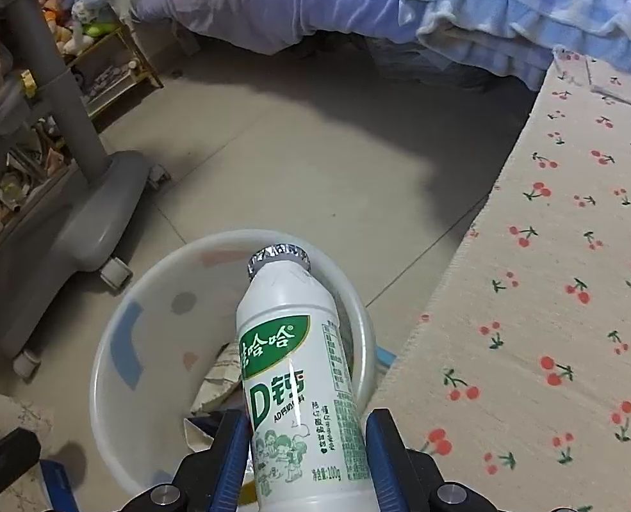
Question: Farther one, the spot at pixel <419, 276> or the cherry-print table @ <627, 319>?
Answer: The spot at pixel <419, 276>

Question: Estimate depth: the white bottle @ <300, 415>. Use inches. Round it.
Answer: Around 4 in

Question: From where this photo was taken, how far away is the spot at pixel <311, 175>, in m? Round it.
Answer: Around 0.76 m

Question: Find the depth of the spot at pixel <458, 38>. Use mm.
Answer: Around 430 mm

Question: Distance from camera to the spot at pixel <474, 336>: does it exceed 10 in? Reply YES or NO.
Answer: NO

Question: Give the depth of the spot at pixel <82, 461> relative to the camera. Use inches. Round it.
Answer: Around 21 in

